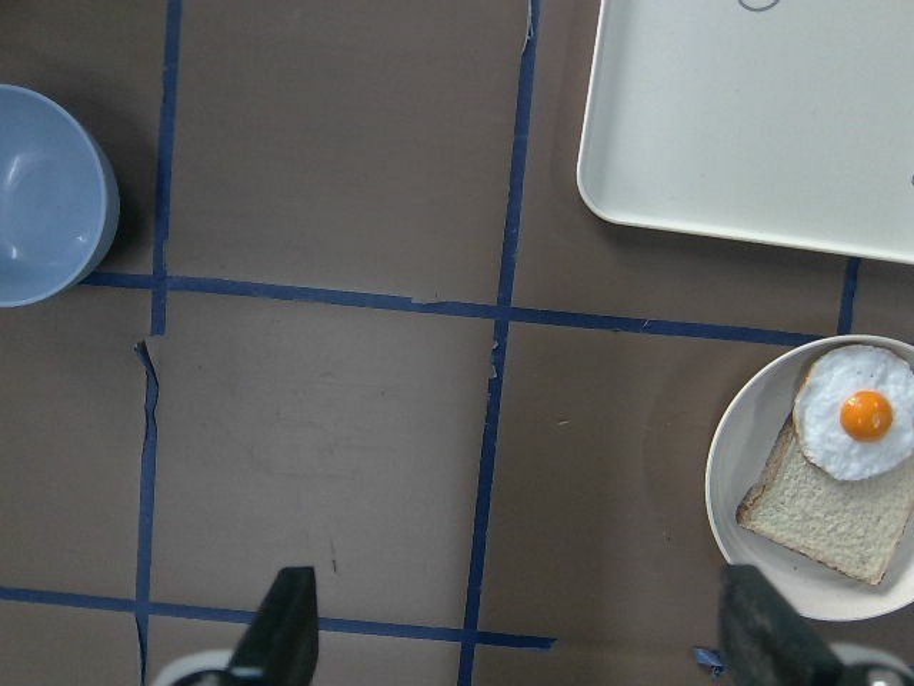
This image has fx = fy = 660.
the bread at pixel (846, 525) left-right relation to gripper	right
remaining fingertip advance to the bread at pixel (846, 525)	291 millimeters
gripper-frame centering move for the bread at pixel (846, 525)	253 millimeters right, then 100 millimeters down
